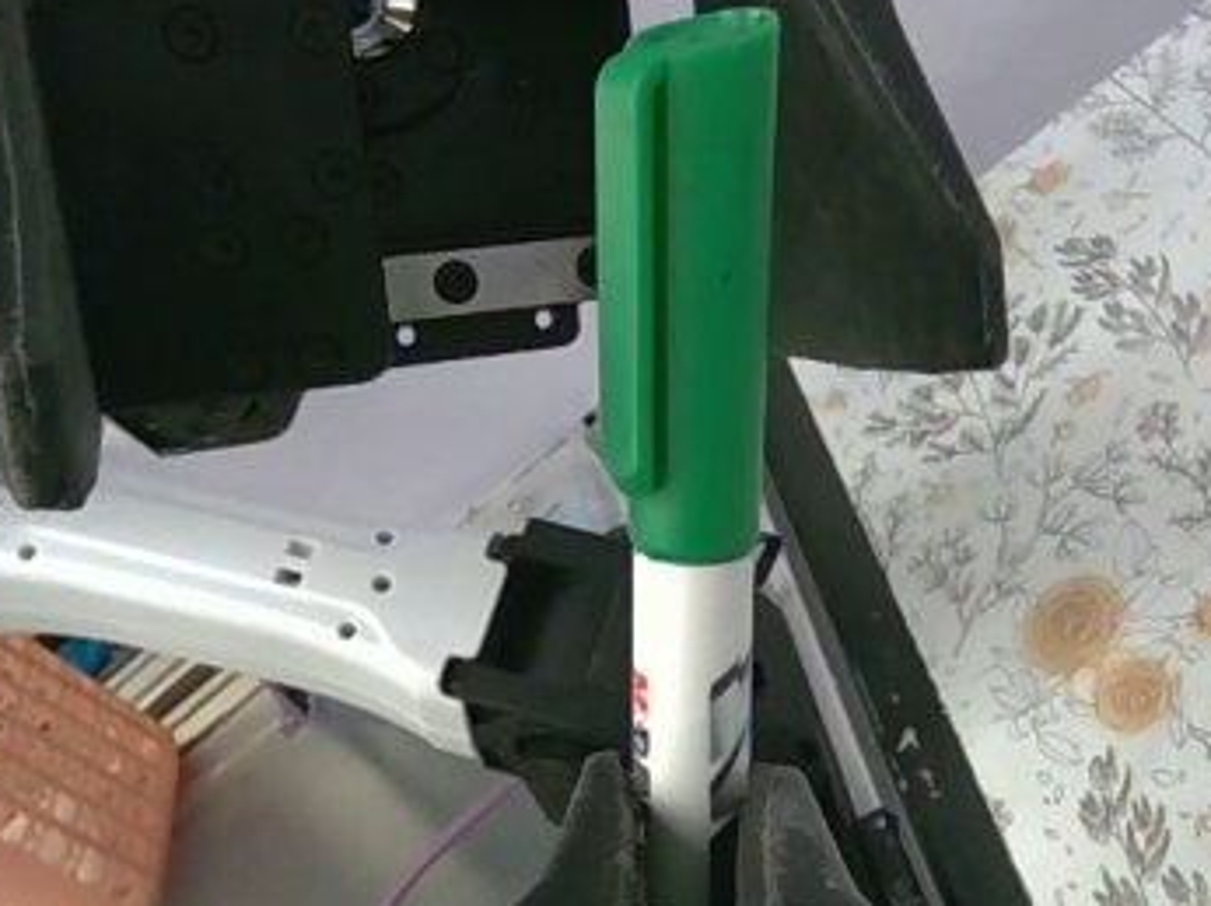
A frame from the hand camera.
the green marker cap near [687, 78] actual length - 38 mm.
